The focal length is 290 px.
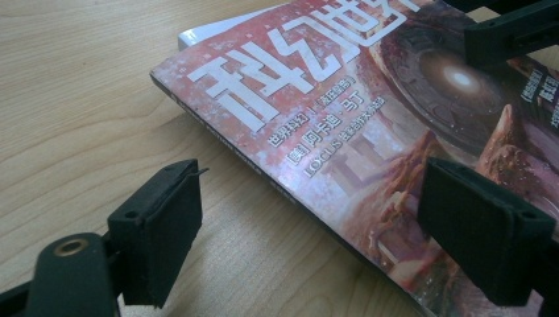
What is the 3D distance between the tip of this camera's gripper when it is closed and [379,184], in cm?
2.8

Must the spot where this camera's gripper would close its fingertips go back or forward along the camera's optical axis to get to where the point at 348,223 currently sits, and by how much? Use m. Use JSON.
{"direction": "back", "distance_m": 0.018}

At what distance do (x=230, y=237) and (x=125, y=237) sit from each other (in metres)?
0.059

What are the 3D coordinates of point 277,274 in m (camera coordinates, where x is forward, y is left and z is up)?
(0.113, 0.001, -0.046)

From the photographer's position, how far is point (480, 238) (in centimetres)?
6.7

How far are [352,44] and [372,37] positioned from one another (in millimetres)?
17

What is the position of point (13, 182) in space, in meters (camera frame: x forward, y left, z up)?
(0.113, 0.106, -0.010)

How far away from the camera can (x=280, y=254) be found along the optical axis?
117mm

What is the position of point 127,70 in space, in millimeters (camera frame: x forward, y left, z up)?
(158, 85, 49)

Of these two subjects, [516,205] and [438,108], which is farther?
[438,108]

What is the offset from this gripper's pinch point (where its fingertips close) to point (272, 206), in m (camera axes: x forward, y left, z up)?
(0.015, 0.013, -0.014)

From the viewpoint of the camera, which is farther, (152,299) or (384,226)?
(384,226)

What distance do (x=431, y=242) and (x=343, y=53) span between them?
0.330ft

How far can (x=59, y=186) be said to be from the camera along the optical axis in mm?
116

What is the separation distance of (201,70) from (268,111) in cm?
3.5

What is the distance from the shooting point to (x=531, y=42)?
0.146m

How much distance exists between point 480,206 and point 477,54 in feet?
0.421

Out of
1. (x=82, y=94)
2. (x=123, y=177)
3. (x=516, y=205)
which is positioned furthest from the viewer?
(x=82, y=94)

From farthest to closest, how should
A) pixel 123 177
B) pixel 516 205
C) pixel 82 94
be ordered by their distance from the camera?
pixel 82 94 → pixel 123 177 → pixel 516 205

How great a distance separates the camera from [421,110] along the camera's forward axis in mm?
133

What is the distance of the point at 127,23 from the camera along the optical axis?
17.9cm

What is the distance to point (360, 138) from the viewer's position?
0.117 m

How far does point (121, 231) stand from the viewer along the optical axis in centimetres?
6.1

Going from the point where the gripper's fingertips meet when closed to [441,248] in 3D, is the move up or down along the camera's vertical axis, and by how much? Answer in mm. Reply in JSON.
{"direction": "down", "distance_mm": 20}

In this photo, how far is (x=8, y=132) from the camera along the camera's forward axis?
12.4 cm

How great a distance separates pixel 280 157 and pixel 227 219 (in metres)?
0.038

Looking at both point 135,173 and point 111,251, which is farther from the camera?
point 135,173
